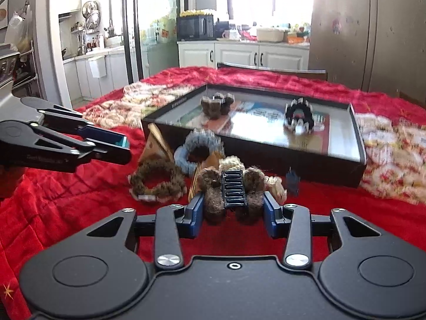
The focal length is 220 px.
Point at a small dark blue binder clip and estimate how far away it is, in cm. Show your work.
Position in the image: (291, 182)
Edges: (290, 194), (293, 169)
Size in the image = √((293 − 290)² + (194 − 169)²) = 25 px
Real size ≈ 2.7 cm
Depth = focal length × real size ÷ size in the image = 220 × 2.7 ÷ 25 = 23.8 cm
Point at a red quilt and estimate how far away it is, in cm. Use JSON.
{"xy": [73, 193], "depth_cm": 22.4}
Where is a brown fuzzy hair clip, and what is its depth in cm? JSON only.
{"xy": [233, 192], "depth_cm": 13.1}
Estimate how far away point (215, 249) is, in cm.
17.3
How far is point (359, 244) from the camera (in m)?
0.058
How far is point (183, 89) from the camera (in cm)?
57.9
